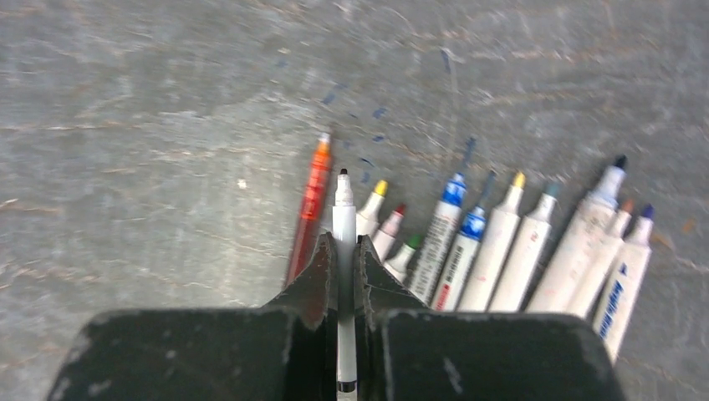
Depth-wise, the spot at pixel (x=320, y=290) or the spot at pixel (x=492, y=236): which comes first?
The spot at pixel (x=320, y=290).
How far does the camera sit from the spot at pixel (x=151, y=195)?
0.203 m.
distance from camera to the spot at pixel (x=637, y=45)?
0.175 m.
Estimate the distance from the camera to the spot at pixel (x=468, y=208).
0.187 m.
how far apart the spot at pixel (x=320, y=290) and the spot at pixel (x=637, y=45)
0.197 m.
